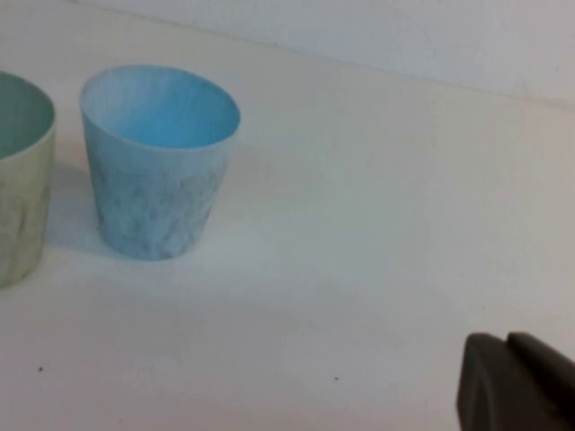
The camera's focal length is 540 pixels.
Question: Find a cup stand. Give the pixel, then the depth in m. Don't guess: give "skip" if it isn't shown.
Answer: skip

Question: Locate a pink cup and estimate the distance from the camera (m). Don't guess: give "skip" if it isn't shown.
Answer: skip

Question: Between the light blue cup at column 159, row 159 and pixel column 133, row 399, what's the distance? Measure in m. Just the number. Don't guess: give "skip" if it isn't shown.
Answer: 0.106

